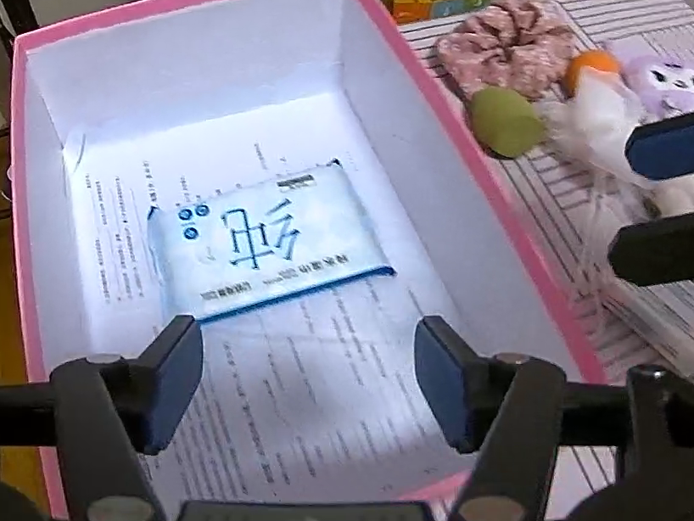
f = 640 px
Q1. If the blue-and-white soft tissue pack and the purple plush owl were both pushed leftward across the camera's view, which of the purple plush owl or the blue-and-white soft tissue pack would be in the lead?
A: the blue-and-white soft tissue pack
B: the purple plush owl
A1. A

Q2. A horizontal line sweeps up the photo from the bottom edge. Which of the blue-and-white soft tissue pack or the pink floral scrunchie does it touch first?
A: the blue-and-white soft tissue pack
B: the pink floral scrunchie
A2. A

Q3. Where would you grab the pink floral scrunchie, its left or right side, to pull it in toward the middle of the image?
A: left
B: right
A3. A

